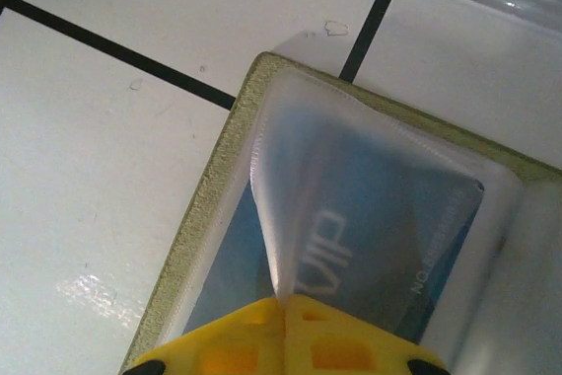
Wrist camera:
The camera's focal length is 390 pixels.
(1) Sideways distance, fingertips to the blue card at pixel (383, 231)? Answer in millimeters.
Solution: 26 mm to the right to line up with the blue card at pixel (383, 231).
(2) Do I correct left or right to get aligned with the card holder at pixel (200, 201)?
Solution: left
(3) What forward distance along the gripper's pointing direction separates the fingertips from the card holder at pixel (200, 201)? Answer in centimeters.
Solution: 2 cm in the pointing direction.
